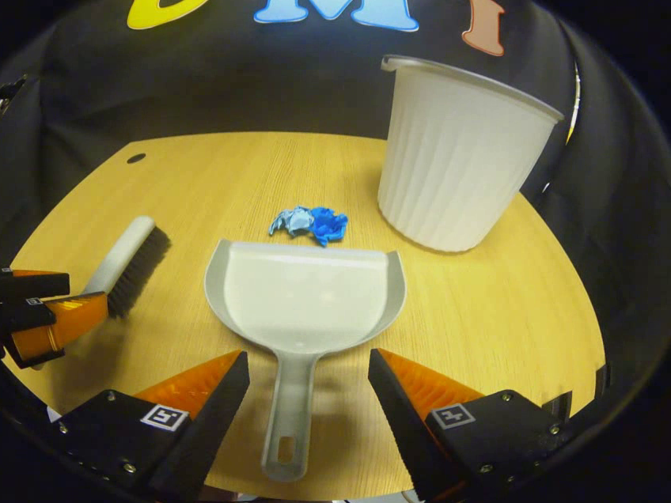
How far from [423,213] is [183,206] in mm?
343

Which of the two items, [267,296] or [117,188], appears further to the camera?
[117,188]

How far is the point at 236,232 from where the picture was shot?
1.015 ft

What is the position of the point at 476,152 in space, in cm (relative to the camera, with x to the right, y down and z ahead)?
(13.7, -10.4, 19.6)

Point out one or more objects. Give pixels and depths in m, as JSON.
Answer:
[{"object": "dustpan", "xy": [302, 304], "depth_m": 0.250}]

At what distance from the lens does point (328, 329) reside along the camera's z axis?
23.3 cm

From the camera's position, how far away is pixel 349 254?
0.944ft

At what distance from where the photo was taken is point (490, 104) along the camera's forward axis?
0.492 feet

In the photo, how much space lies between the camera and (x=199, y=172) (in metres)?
0.40

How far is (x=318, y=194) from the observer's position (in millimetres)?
390

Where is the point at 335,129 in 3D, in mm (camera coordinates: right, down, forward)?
(8, -332, 543)

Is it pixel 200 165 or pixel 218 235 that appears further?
pixel 200 165

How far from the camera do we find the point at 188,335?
0.675ft

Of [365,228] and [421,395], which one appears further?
[365,228]

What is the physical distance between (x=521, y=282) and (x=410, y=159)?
0.27 m

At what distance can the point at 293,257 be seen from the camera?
0.28 m

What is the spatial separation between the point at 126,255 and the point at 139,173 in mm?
323

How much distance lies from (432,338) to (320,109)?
548 millimetres
